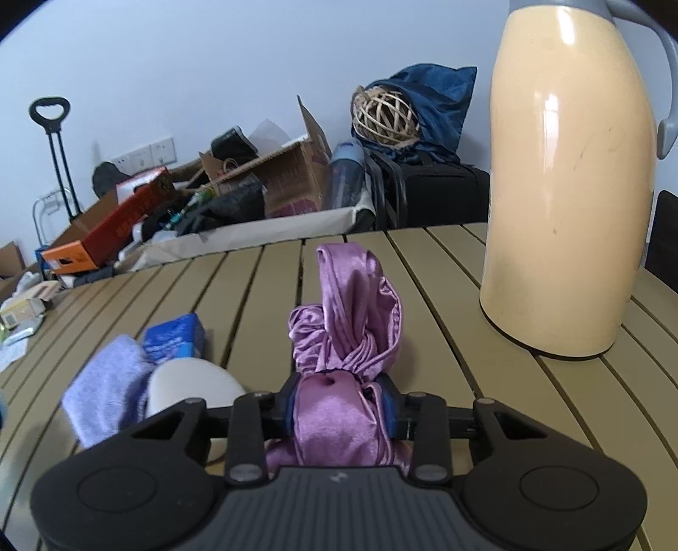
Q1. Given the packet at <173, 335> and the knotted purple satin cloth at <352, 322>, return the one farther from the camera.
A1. Farther: the packet

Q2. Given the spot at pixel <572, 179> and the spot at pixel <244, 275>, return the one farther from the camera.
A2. Farther: the spot at pixel <244, 275>

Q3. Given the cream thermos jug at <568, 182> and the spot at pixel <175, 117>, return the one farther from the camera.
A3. Farther: the spot at pixel <175, 117>

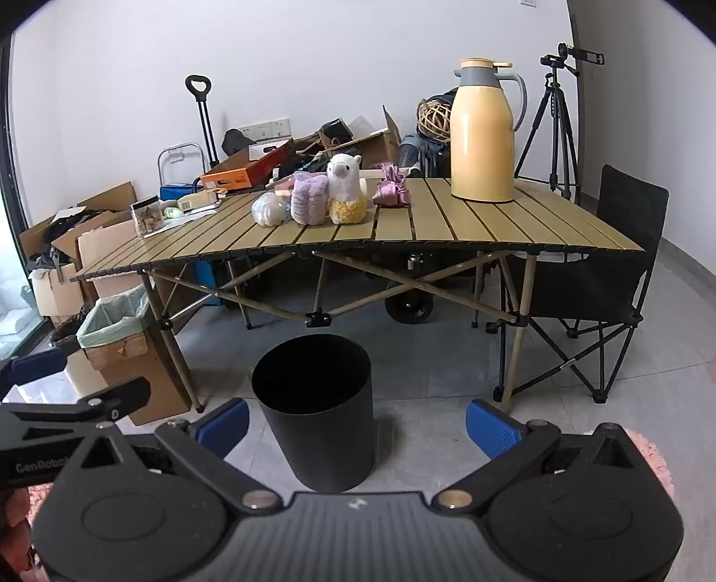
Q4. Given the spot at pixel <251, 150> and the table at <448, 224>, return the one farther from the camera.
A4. Farther: the spot at pixel <251, 150>

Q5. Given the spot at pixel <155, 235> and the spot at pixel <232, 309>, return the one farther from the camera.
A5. Farther: the spot at pixel <232, 309>

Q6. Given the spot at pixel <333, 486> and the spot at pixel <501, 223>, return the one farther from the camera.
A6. Farther: the spot at pixel <333, 486>

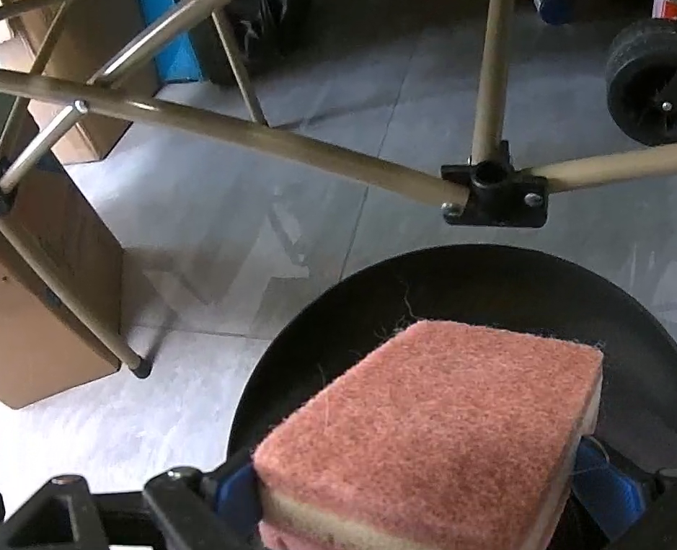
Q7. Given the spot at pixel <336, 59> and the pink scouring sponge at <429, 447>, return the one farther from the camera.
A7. Farther: the spot at pixel <336, 59>

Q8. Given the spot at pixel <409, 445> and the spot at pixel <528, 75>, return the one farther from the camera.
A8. Farther: the spot at pixel <528, 75>

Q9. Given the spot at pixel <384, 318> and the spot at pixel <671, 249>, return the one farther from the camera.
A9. Farther: the spot at pixel <671, 249>

